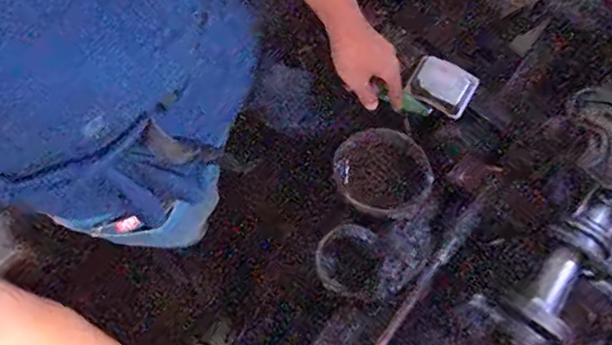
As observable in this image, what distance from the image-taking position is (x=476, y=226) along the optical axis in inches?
25.38

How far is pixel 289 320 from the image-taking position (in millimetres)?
667

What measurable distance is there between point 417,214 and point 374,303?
11.8 cm

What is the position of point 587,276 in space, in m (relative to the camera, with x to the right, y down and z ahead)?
(0.329, 0.120, 0.645)

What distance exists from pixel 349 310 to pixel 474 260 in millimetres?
157

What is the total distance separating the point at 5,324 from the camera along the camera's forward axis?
0.362 meters

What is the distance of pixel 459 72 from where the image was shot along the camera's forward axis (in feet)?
2.479

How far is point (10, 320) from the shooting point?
36.5 cm

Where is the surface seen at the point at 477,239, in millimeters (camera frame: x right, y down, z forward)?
(200, 76, 635)

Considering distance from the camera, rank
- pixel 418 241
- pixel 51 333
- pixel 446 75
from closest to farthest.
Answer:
1. pixel 51 333
2. pixel 418 241
3. pixel 446 75

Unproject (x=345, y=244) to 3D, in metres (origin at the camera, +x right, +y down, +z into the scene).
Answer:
(0.049, 0.088, 0.678)

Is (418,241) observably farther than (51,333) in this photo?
Yes

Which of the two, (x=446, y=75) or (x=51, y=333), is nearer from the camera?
(x=51, y=333)

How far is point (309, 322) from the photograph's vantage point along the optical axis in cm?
66.3

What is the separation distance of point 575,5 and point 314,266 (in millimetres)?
605

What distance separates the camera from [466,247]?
2.079 feet

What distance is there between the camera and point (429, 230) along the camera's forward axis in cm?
65.2

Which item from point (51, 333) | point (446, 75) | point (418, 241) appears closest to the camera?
point (51, 333)

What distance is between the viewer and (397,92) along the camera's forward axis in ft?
2.163

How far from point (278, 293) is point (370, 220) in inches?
5.72

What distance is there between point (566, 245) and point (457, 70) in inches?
11.27

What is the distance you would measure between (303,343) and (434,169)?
0.875ft
